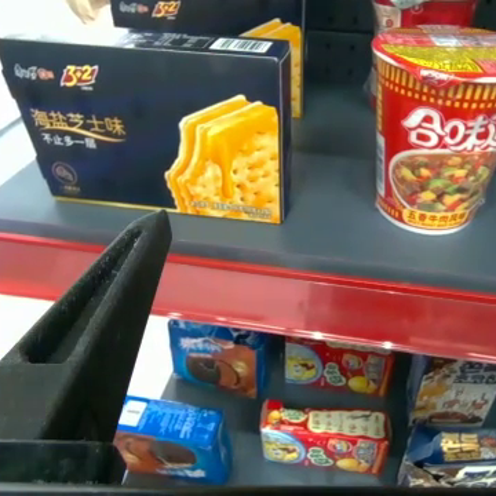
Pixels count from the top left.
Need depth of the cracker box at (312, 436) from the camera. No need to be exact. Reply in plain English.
The distance from the camera to the cracker box at (312, 436) is 61 centimeters.
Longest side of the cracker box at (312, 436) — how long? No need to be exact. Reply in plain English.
The longest measurement of the cracker box at (312, 436) is around 17 centimeters.
